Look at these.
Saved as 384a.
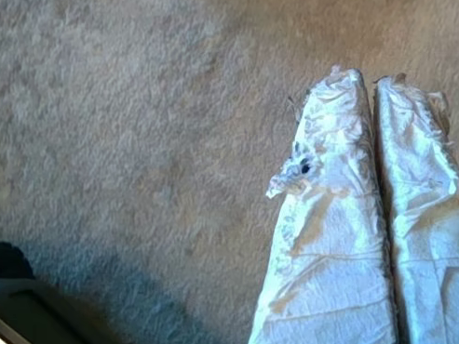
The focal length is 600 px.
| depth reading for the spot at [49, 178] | 0.615 m. |
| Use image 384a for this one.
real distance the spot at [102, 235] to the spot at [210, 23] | 0.230 m. |
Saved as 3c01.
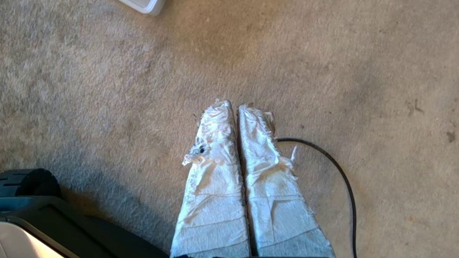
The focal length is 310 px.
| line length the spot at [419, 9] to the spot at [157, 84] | 0.453 m. |
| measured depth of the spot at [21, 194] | 0.420 m. |
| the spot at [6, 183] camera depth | 0.425 m. |
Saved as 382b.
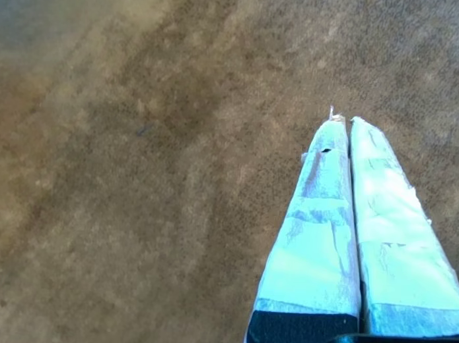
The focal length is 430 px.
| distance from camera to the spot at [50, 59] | 0.623 m. |
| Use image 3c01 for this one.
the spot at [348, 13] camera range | 0.513 m. |
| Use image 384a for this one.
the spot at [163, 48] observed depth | 0.588 m. |
